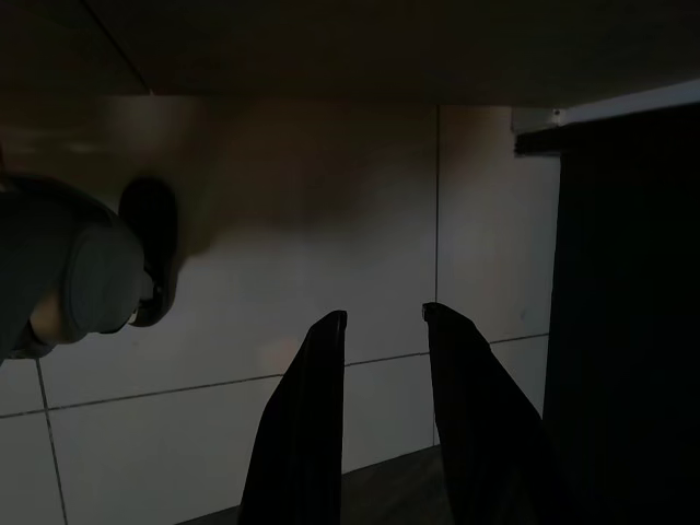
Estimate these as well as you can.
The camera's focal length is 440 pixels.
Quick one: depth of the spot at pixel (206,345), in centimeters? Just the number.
59.3
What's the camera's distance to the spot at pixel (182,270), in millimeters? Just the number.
570
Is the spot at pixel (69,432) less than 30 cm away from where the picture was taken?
No.
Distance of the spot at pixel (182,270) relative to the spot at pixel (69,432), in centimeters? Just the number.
25.3
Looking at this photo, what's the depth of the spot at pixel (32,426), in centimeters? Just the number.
55.1
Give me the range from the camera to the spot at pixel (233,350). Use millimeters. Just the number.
605
